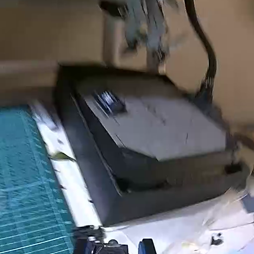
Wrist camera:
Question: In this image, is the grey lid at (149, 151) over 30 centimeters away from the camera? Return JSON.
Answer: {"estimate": false}

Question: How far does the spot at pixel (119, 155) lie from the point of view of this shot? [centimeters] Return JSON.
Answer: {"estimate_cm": 16}

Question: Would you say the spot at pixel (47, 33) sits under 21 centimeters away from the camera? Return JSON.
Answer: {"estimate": false}

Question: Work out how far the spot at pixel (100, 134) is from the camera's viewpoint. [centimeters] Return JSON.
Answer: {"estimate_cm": 18}

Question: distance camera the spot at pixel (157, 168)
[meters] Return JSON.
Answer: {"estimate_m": 0.17}

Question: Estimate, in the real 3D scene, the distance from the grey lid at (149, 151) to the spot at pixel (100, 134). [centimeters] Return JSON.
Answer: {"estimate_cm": 4}

